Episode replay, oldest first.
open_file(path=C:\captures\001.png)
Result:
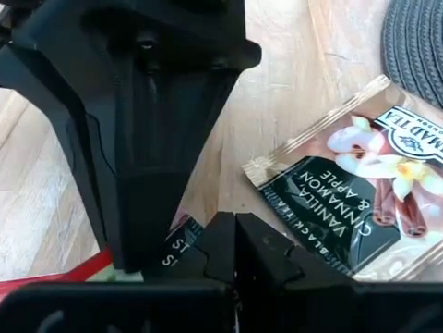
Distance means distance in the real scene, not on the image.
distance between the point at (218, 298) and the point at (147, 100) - 8cm
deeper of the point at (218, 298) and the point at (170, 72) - The point at (170, 72)
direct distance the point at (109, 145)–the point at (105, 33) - 3cm
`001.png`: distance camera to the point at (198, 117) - 10cm
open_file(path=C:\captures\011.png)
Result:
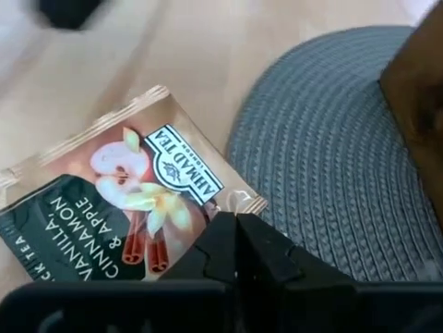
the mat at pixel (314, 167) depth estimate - 13cm
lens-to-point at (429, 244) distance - 11cm
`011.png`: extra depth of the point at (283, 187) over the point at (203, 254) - 5cm
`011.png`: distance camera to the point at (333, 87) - 16cm
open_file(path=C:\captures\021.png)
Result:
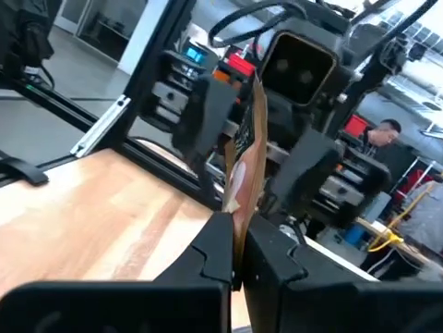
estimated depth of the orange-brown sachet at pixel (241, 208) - 10cm
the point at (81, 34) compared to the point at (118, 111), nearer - The point at (118, 111)
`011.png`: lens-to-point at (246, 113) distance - 14cm
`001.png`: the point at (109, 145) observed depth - 9cm
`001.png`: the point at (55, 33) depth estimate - 9cm
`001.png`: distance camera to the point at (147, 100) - 10cm
